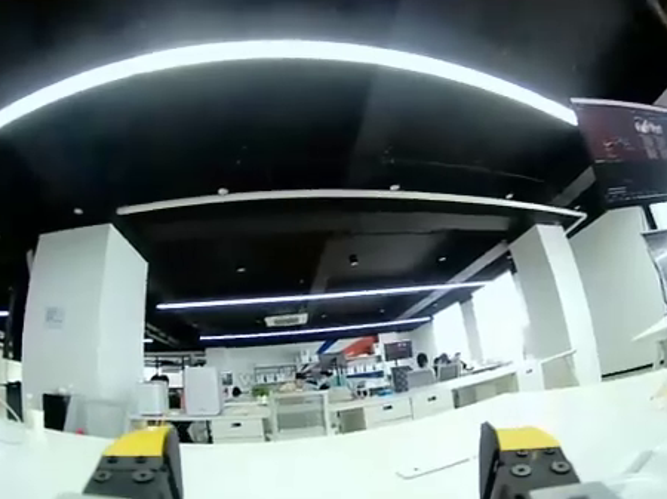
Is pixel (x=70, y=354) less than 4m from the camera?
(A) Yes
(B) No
A
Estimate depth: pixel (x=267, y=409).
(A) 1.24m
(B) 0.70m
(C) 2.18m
C
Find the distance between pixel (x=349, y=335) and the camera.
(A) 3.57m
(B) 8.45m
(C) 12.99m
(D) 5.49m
D
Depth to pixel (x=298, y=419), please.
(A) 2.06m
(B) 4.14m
A
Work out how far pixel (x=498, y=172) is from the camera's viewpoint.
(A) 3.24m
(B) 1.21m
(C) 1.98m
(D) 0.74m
A
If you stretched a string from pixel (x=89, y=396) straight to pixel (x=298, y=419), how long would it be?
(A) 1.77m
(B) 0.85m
A
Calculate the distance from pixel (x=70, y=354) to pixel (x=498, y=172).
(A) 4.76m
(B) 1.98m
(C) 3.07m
A
